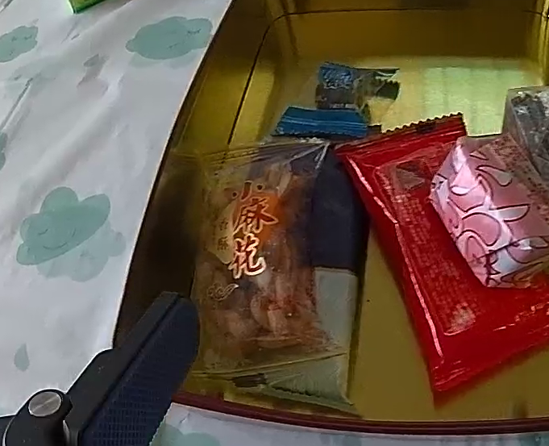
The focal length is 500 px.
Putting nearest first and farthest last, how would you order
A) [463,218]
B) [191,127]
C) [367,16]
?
[463,218]
[191,127]
[367,16]

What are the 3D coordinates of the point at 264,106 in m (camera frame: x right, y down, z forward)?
(-0.007, -0.062, 0.264)

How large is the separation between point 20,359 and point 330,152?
0.189 metres

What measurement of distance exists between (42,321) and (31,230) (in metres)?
0.059

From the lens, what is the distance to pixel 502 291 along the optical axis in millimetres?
164

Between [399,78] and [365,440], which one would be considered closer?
[365,440]

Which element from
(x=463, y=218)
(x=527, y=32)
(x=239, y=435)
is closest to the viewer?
(x=463, y=218)

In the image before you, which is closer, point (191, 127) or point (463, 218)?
point (463, 218)

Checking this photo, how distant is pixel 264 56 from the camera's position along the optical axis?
0.279 m

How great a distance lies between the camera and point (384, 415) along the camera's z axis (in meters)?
0.172

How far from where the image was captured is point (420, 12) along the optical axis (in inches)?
10.41

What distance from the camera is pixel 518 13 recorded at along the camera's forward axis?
24.7 centimetres

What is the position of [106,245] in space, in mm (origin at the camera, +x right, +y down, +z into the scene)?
(-87, 13, 247)

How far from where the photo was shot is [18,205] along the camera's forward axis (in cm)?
28.1

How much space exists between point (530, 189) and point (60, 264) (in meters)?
0.227

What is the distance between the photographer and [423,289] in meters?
0.169

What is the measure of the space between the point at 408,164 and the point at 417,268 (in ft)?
0.158

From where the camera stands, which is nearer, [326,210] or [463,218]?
[463,218]

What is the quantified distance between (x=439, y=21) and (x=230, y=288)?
20.1 centimetres

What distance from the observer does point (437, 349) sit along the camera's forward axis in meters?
0.161

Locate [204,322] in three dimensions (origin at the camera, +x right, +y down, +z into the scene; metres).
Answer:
(-0.026, 0.035, 0.174)

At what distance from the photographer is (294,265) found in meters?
0.174
